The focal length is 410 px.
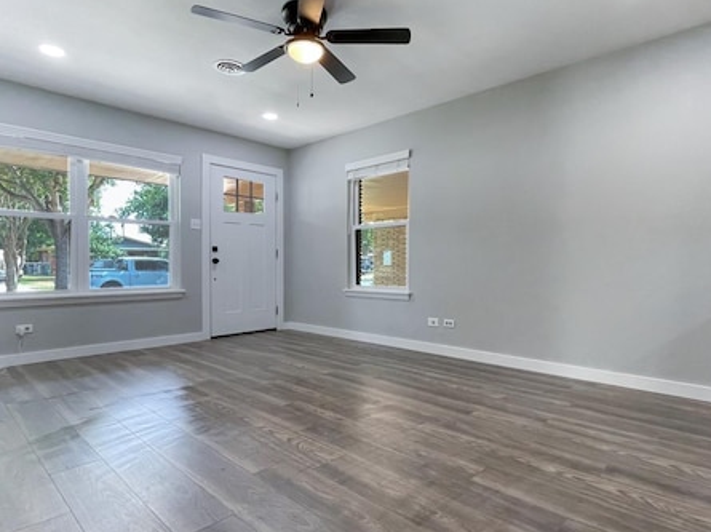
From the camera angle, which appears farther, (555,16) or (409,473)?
(555,16)

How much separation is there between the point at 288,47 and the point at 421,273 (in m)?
2.67

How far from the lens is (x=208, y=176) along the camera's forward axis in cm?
545

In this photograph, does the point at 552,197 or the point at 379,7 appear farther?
the point at 552,197

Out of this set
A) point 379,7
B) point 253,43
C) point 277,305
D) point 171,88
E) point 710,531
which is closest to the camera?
point 710,531

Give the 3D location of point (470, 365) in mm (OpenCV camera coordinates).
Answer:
(1144, 988, 3964)

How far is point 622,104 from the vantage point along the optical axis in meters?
3.30

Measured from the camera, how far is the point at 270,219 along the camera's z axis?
20.1ft

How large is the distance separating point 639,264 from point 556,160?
1.13 m

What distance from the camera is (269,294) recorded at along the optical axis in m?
6.08

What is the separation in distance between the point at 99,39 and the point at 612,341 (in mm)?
4693

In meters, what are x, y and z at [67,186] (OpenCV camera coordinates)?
(-2.96, -0.80, 4.44)

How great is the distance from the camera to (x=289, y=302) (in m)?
6.27

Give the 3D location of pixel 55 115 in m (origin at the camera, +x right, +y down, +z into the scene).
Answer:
(-3.00, -1.49, 4.36)

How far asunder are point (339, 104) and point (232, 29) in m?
1.58

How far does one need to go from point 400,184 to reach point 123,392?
3.57m

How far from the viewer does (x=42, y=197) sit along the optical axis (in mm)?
4301

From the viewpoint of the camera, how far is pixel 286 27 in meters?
2.88

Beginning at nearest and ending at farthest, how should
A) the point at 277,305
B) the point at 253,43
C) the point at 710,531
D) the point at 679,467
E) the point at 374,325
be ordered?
the point at 710,531, the point at 679,467, the point at 253,43, the point at 374,325, the point at 277,305

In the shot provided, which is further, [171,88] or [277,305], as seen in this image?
[277,305]

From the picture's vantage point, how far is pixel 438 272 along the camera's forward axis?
14.7ft

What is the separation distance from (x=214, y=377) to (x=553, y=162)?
352cm

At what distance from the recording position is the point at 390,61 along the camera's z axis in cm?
357
